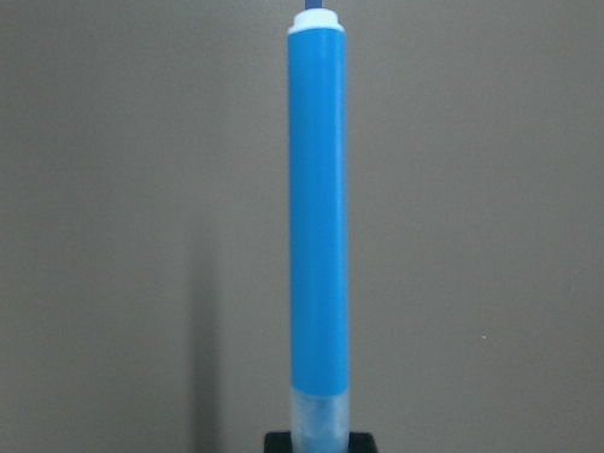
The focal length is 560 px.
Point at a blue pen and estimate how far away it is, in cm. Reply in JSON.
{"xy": [316, 34], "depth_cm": 12.2}
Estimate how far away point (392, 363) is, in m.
0.318
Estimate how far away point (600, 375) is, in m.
0.329
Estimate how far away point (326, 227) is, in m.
0.125
